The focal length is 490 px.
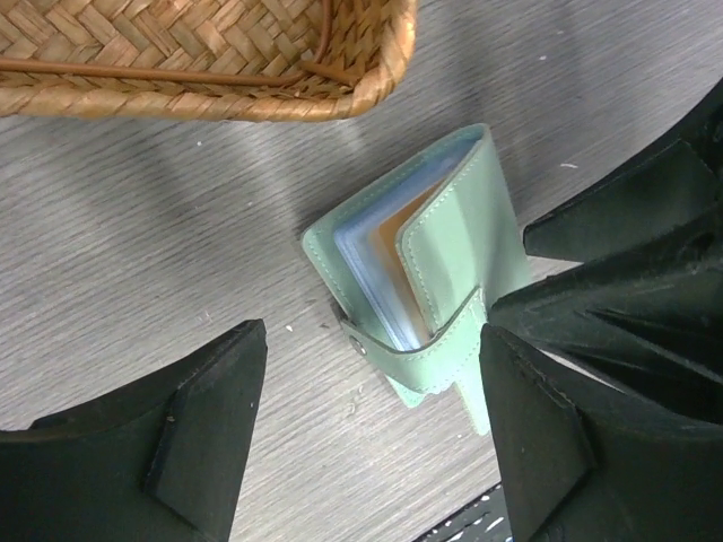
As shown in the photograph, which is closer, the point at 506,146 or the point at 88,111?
the point at 88,111

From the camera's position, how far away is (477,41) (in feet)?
0.59

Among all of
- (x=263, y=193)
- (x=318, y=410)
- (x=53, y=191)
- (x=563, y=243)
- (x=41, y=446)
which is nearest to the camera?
(x=41, y=446)

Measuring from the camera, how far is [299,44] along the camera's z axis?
15.7 cm

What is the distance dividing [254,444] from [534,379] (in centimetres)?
15.3

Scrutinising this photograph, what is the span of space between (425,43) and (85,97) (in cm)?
12.1

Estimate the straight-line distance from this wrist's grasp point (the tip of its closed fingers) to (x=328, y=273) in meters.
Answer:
0.05

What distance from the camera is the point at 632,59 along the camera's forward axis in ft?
0.69

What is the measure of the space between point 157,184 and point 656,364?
171 mm

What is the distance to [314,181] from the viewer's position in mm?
178

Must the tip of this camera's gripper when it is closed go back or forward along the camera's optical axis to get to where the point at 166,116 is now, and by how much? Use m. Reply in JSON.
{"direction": "back", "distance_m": 0.051}

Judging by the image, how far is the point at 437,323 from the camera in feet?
0.57

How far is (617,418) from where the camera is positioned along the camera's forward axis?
72 mm

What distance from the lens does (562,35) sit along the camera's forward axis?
0.632ft

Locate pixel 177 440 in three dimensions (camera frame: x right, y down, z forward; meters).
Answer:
(-0.033, 0.030, 0.088)

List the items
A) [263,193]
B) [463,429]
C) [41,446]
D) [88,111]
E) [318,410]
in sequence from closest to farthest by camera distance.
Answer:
1. [41,446]
2. [88,111]
3. [263,193]
4. [318,410]
5. [463,429]

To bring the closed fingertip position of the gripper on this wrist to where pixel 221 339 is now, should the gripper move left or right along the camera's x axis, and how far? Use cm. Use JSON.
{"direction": "left", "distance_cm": 3.9}

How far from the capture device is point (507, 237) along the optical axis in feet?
0.64

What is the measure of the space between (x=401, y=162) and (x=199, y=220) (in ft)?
0.26

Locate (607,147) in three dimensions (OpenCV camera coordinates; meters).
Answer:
(0.116, -0.058, 0.224)

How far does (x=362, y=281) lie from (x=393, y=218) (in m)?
0.03

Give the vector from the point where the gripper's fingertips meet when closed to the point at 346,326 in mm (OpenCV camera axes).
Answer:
(-8, 4, 52)

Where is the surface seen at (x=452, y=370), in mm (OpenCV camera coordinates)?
(34, 37, 178)

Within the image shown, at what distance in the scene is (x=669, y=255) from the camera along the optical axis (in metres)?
0.12

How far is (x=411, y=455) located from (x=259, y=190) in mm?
164

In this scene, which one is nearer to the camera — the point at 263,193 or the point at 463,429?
the point at 263,193

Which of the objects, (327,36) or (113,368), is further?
(113,368)
